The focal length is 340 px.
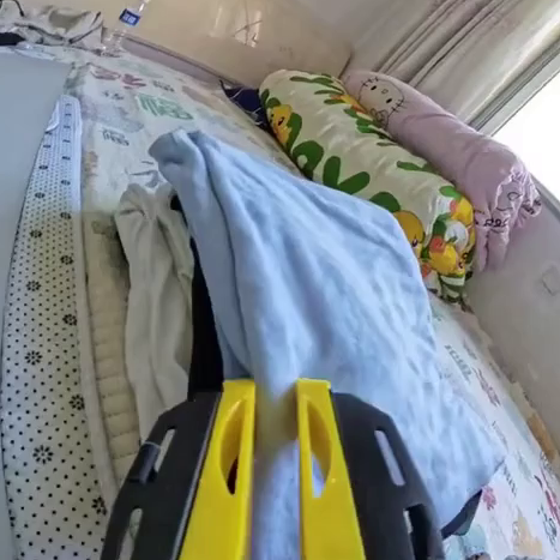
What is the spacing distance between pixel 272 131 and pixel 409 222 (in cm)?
63.4

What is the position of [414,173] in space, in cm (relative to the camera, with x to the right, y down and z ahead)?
(35.4, -30.1, 86.9)

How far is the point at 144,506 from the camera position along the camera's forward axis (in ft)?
0.201

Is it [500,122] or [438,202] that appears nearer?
[438,202]

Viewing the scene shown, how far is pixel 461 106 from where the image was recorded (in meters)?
1.375

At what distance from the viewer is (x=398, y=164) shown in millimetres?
889

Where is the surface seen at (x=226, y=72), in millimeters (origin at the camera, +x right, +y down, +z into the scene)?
(-257, -1055, 1562)

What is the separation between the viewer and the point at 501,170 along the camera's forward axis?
844 mm

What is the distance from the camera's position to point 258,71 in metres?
1.627

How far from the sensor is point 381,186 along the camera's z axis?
85.4 cm

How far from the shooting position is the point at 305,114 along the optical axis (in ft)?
3.532

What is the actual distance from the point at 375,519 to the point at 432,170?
1.034m

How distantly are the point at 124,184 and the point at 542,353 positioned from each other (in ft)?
4.487

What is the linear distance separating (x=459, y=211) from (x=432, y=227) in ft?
0.405

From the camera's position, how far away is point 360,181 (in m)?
0.880

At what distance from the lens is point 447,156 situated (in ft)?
3.094

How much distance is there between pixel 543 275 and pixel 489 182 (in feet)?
1.661

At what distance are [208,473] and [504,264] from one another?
1.412 m

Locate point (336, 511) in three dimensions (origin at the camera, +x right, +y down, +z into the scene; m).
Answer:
(0.013, 0.050, 0.062)
